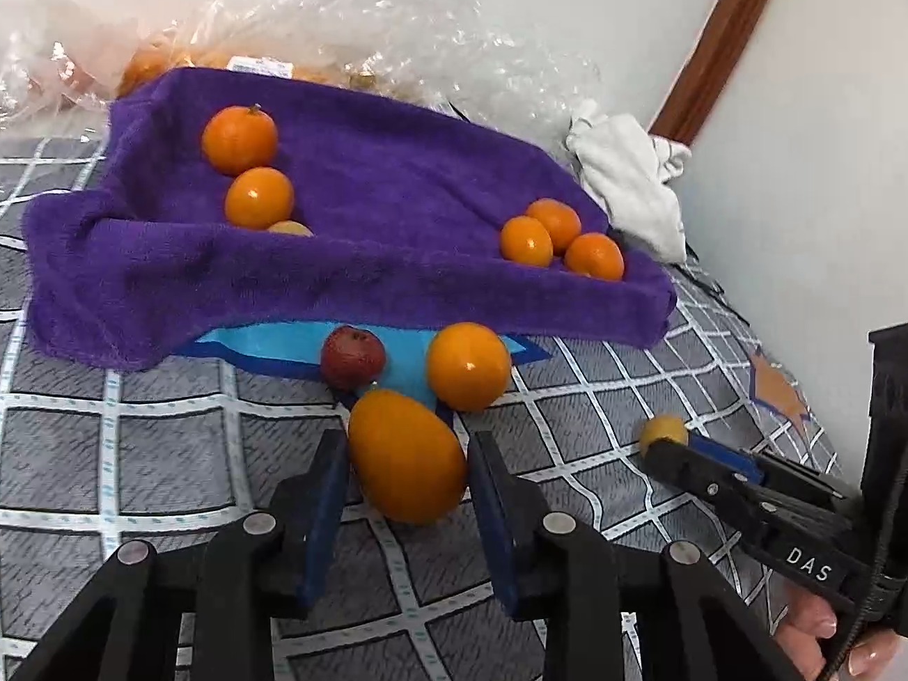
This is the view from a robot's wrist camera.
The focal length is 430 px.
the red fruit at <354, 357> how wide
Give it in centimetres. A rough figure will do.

Just about 2 cm.

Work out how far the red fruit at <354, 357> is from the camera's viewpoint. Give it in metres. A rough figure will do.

0.15 m, roughly.

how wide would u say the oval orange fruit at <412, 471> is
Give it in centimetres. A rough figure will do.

That'd be about 4 cm.

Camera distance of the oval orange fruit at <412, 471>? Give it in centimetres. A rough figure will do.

Close to 11 cm.

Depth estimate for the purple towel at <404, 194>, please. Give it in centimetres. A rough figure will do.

27 cm or so.

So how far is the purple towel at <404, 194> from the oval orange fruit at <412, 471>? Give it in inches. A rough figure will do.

Close to 8 in.

